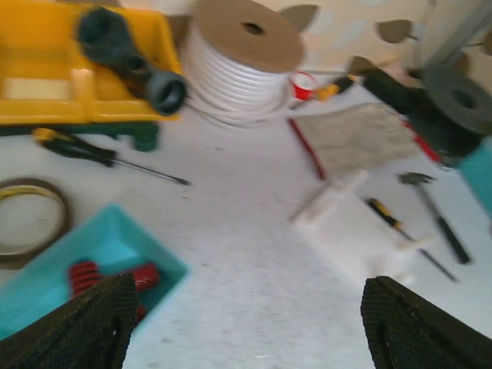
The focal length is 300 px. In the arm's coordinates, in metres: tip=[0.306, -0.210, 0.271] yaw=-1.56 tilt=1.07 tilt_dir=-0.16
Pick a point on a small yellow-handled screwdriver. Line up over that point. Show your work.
Small yellow-handled screwdriver: pixel (67, 145)
Where the gripper would land: (180, 359)
Gap right in the image ≈ -0.170 m
Gap up in the image ≈ 0.222 m
Image right, in the arm's axes = (cos(yaw), sin(yaw)) = (cos(-1.56), sin(-1.56)) = (0.011, -1.000)
Image up, in the arm's axes = (-sin(yaw), cos(yaw)) = (1.000, 0.011)
Move = gap right · image right + gap up · image up = -0.170 · (0.011, -1.000) + 0.222 · (1.000, 0.011) = (0.220, 0.172) m
New position = tip + move = (0.306, -0.210) + (0.220, 0.172) = (0.526, -0.038) m
Length of the move = √(0.220² + 0.172²) = 0.279 m
Lined up before the move (within 0.02 m)? 0.279 ≥ 0.02, so no
